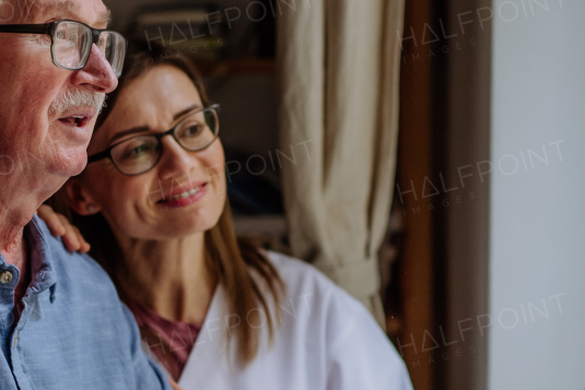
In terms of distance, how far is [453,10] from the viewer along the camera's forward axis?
2061 mm

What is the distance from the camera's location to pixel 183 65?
1712 millimetres

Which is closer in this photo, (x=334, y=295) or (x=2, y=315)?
(x=2, y=315)

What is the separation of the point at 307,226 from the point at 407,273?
0.74ft

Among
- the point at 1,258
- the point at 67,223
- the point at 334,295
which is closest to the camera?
the point at 1,258

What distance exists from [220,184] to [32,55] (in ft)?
1.68

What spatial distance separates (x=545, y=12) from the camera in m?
1.79

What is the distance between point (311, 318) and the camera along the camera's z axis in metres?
1.82

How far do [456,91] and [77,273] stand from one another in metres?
0.91

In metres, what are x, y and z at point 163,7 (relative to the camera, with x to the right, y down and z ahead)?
(-0.26, -0.38, 2.18)

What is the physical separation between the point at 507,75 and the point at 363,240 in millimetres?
431

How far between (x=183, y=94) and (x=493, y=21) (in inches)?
20.3

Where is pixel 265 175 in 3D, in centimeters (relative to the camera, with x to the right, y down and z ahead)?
(-6, -4, 225)

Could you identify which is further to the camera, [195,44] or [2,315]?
[195,44]

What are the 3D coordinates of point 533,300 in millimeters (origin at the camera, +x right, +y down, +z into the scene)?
(395, 179, 1840)

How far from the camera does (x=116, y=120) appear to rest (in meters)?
1.61

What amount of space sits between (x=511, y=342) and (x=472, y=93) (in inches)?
17.0

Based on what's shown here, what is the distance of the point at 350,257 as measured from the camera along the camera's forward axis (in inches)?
80.4

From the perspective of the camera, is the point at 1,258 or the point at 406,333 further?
the point at 406,333

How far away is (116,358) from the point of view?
140cm

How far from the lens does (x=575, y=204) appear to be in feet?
5.97

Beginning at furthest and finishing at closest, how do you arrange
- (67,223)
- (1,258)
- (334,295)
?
(334,295)
(67,223)
(1,258)

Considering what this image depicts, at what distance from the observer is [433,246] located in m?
2.17
